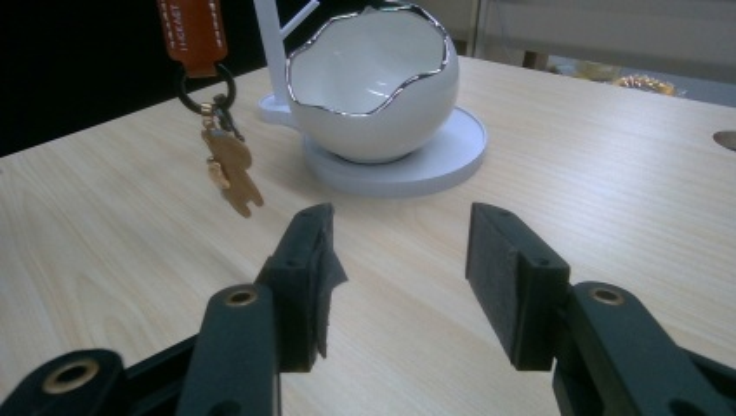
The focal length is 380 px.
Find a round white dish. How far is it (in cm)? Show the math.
Location: (452, 148)
Opposite edges: (317, 175), (487, 142)
Size in the image = sqrt((487 - 317)**2 + (175 - 142)**2) = 173 px
Actual size ~ 14.9 cm
Distance from the camera = focal length * actual size / size in the image = 380 * 14.9 / 173 = 32.7 cm
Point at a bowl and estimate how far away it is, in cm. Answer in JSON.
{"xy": [374, 78], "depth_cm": 33.4}
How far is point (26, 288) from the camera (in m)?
0.237
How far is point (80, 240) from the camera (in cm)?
27.1
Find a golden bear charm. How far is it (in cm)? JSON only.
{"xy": [233, 170], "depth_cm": 20.1}
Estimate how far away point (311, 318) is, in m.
0.077
